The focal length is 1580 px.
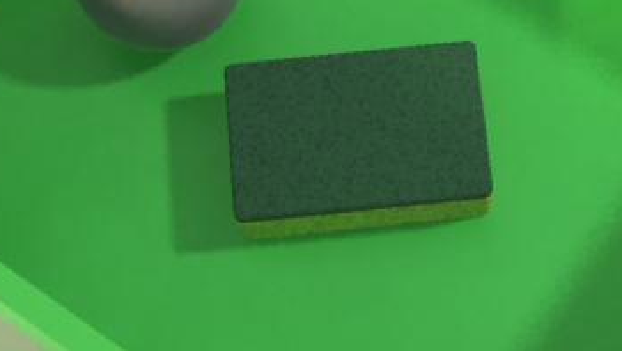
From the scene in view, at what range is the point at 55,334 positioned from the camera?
20.71 inches

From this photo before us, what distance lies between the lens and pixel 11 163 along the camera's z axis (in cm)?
67.3

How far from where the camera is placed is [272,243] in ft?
2.139

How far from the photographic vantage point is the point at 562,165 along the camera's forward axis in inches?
25.66

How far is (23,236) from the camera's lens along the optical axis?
26.07 inches

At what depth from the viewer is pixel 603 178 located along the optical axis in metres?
0.648

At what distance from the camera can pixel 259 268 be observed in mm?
649

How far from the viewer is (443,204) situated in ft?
2.062

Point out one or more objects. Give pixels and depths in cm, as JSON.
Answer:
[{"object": "ball", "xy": [146, 0], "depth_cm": 62.6}]
